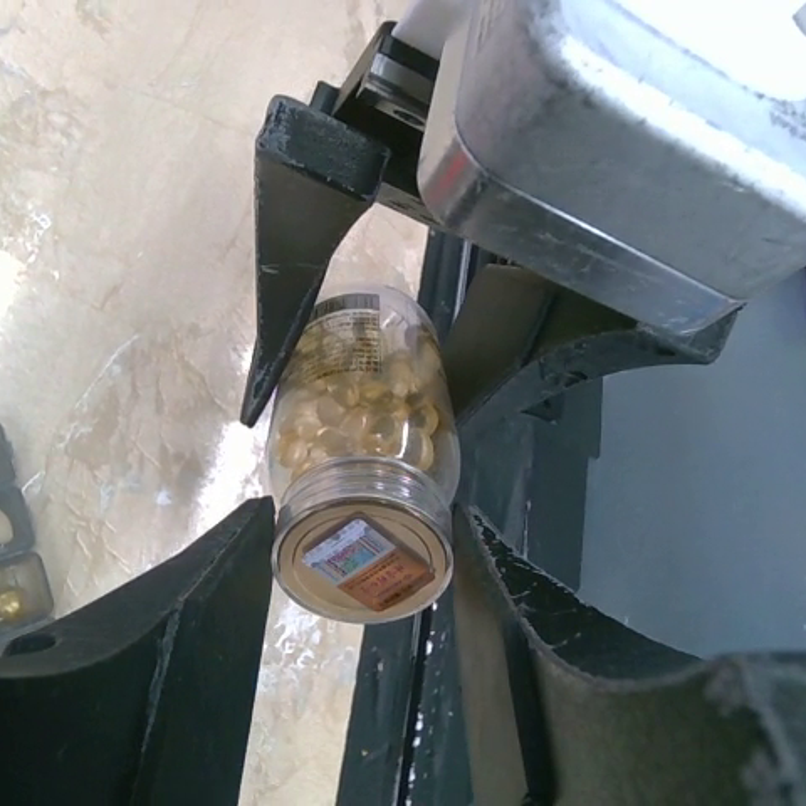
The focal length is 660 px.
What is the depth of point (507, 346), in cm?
17.8
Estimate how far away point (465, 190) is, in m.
0.068
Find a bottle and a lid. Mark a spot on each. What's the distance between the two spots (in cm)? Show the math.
Bottle: at (361, 444), depth ~ 15.0 cm
Lid: at (358, 561), depth ~ 14.4 cm
Offset across the image ~ 2.5 cm
Depth offset = 15.0 - 14.4 = 0.6 cm
Total distance = sqrt(offset across the image**2 + depth offset**2) = sqrt(2.5**2 + 0.6**2) = 2.6 cm
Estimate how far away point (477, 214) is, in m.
0.070
